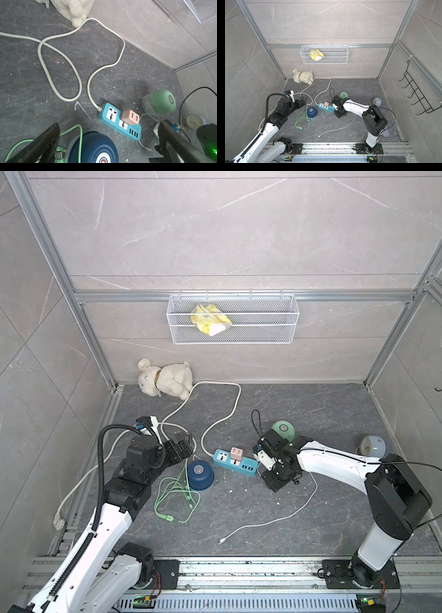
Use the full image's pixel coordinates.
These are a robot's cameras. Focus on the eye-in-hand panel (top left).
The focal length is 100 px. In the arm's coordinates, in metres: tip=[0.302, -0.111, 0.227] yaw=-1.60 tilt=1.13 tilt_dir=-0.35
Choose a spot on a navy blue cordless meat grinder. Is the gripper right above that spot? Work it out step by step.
Navy blue cordless meat grinder: at (95, 149)
Spot straight below the gripper: (61, 136)
Gap right in the picture ≈ 0.035 m
Gap up in the picture ≈ -0.021 m
Picture right, in the arm's axes = (cos(yaw), sin(yaw)) = (cos(-1.60), sin(-1.60)) = (-0.029, -1.000)
Picture up, in the arm's axes = (-sin(yaw), cos(yaw)) = (1.000, -0.029)
Move = gap right · picture right + gap up · picture up = 0.035 · (-0.029, -1.000) + (-0.021) · (1.000, -0.029) = (-0.022, -0.034) m
New position = tip + move = (0.302, -0.111) + (-0.022, -0.034) = (0.280, -0.145) m
Distance to move = √((-0.022)² + (-0.034)²) = 0.040 m
Lined up (within 0.02 m)? 0.040 ≥ 0.02, so no
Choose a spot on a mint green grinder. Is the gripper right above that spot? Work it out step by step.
Mint green grinder: at (163, 102)
Spot straight below the gripper: (61, 136)
Gap right in the picture ≈ 0.309 m
Gap up in the picture ≈ 0.101 m
Picture right, in the arm's axes = (cos(yaw), sin(yaw)) = (cos(-1.60), sin(-1.60)) = (-0.029, -1.000)
Picture up, in the arm's axes = (-sin(yaw), cos(yaw)) = (1.000, -0.029)
Move = gap right · picture right + gap up · picture up = 0.309 · (-0.029, -1.000) + 0.101 · (1.000, -0.029) = (0.092, -0.312) m
New position = tip + move = (0.302, -0.111) + (0.092, -0.312) = (0.394, -0.423) m
Distance to move = √(0.092² + (-0.312)²) = 0.325 m
Lined up (within 0.02 m)? 0.325 ≥ 0.02, so no
